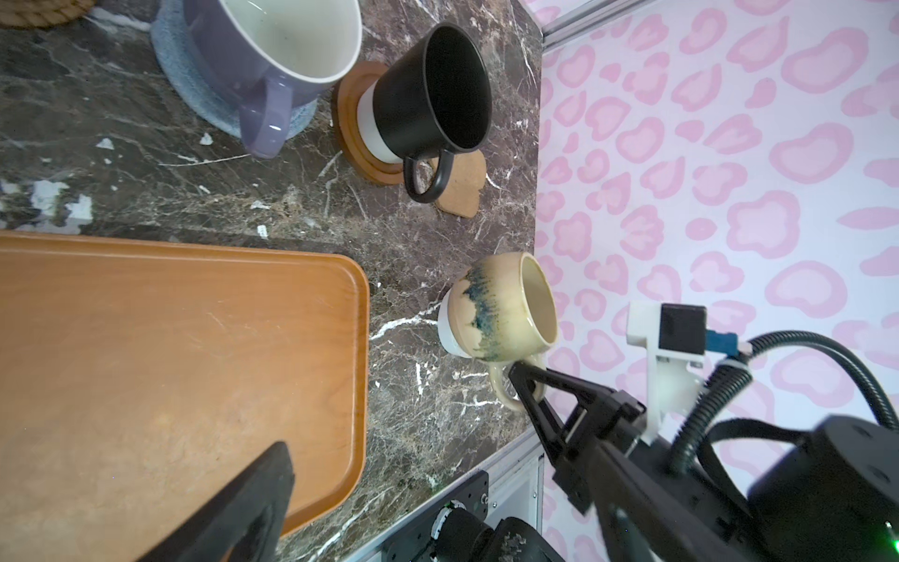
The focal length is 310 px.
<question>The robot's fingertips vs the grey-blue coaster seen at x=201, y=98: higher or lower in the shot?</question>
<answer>lower</answer>
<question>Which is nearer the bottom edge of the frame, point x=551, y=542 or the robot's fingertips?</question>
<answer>point x=551, y=542</answer>
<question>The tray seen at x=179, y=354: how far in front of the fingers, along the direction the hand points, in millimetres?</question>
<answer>112 mm</answer>
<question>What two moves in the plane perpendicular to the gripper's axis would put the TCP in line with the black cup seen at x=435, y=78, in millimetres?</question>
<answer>2 mm right, then 113 mm up</answer>
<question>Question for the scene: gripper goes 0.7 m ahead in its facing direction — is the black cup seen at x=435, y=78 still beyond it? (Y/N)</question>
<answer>N</answer>
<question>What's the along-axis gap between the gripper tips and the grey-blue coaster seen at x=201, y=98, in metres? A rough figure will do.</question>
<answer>0.19 m</answer>
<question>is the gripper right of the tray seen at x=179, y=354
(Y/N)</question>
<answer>Y</answer>
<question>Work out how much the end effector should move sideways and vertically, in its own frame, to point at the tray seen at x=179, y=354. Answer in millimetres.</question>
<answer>174 mm left, then 51 mm down</answer>
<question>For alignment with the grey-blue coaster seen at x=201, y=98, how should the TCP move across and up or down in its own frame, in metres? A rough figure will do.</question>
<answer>0.16 m left, then 0.10 m up</answer>
